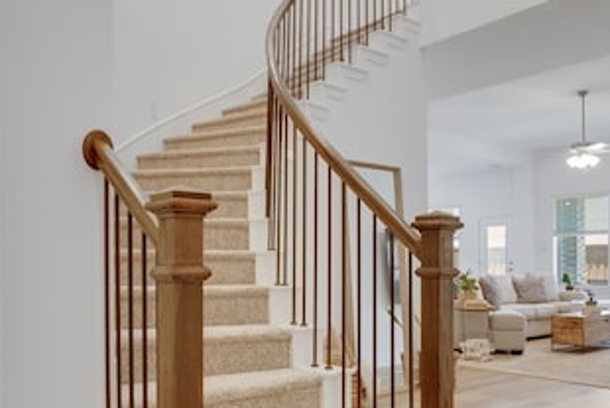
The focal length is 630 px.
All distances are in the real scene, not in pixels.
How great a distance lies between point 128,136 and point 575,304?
6497 mm

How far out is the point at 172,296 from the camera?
1.54m

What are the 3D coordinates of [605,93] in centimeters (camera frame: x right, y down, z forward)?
(373, -135, 844)

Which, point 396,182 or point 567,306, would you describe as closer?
point 396,182

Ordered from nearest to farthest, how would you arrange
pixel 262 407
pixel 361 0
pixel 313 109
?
pixel 262 407, pixel 313 109, pixel 361 0

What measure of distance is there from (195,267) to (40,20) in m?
0.96

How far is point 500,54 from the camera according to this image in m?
5.55

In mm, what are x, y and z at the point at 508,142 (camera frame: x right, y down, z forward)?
(3459, -1007, 11334)

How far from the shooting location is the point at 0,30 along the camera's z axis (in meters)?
1.84

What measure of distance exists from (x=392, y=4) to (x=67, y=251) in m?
4.28

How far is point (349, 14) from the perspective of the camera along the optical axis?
526 cm

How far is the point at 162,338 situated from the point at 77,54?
0.99 meters

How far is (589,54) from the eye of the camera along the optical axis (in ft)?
18.4

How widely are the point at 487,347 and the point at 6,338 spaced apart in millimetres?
5884

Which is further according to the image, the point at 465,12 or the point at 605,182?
the point at 605,182

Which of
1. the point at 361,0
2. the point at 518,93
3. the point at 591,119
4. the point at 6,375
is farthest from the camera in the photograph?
the point at 591,119

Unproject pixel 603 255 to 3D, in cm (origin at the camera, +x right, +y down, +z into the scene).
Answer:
(502, 92, 1115)

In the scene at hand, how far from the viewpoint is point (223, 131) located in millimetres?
4679

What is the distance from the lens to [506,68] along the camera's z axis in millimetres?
5893

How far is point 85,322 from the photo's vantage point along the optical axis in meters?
1.92

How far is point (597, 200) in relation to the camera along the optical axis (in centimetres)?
1127

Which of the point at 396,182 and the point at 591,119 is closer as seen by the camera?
the point at 396,182

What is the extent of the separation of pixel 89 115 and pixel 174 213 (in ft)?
2.14
